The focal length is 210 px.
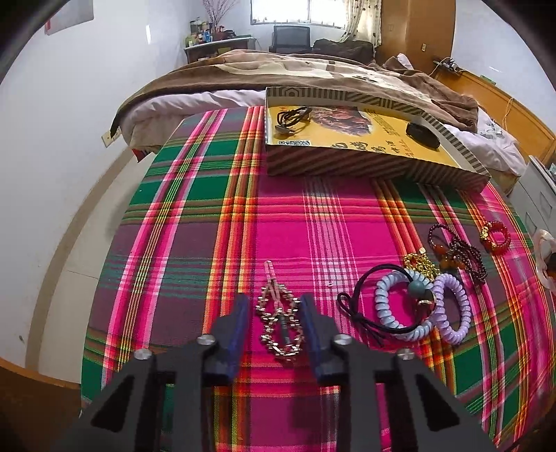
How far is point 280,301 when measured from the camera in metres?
0.13

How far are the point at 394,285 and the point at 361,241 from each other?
43 millimetres

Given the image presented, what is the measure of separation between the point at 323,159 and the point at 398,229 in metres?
0.09

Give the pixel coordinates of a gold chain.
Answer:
(419, 263)

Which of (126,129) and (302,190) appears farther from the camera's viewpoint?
(126,129)

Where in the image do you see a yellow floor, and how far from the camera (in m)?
(375, 145), 0.238 m

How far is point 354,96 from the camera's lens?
31.0cm

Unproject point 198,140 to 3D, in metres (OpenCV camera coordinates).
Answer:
(-0.105, -0.140, 0.254)

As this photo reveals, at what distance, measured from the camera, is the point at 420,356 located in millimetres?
103

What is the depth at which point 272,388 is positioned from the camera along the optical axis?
0.10 meters

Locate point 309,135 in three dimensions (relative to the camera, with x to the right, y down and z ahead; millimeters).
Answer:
(44, -138, 246)

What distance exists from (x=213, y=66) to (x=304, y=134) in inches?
28.16

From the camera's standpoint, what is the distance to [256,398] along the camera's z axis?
0.312ft

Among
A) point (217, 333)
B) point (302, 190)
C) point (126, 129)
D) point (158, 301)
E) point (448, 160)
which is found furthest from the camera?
point (126, 129)

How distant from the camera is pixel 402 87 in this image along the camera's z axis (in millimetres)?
862

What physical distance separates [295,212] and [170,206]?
0.12m

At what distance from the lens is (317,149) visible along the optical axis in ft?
0.57

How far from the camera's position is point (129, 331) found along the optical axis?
4.46 inches

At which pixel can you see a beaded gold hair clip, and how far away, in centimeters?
[279,322], 12.2 centimeters

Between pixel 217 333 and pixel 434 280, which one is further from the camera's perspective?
pixel 434 280
